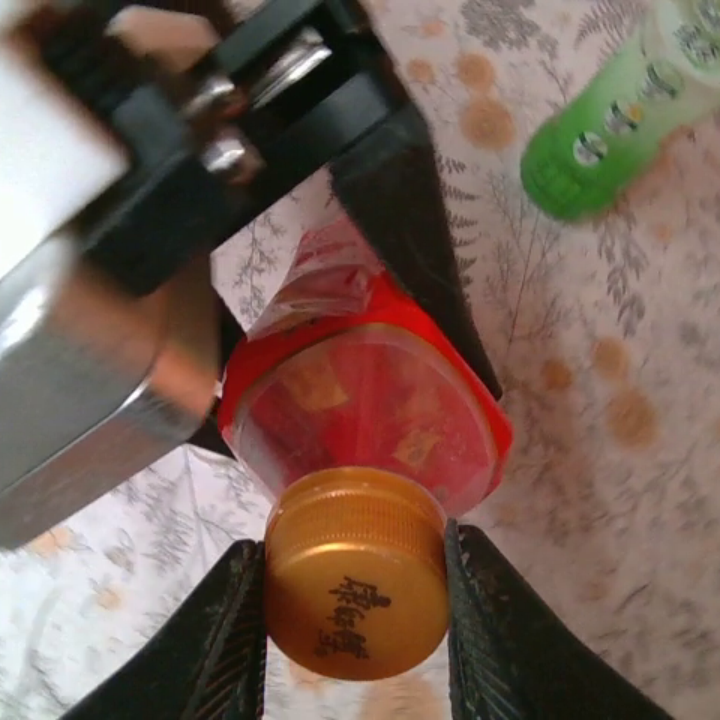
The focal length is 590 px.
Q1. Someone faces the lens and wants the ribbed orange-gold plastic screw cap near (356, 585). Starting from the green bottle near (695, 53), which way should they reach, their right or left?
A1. right

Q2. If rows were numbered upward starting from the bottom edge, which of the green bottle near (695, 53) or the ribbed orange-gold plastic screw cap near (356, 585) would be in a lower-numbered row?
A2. the ribbed orange-gold plastic screw cap

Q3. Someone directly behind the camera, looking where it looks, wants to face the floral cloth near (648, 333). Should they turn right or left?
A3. right

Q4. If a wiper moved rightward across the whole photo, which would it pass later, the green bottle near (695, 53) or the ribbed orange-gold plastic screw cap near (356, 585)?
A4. the green bottle

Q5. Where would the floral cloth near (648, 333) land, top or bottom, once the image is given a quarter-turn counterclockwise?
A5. top

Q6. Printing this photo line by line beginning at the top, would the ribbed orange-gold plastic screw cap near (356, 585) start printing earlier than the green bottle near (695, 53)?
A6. no

